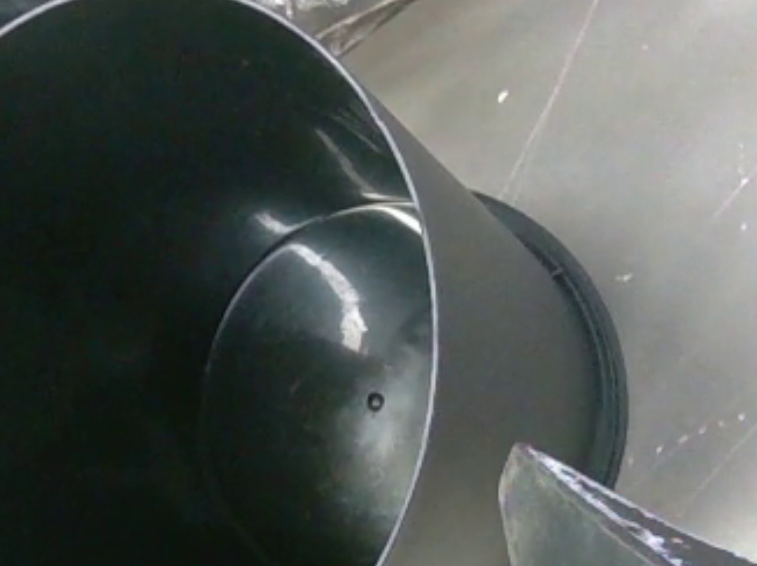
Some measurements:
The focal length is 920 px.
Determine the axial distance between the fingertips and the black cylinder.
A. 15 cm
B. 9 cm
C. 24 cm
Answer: C. 24 cm
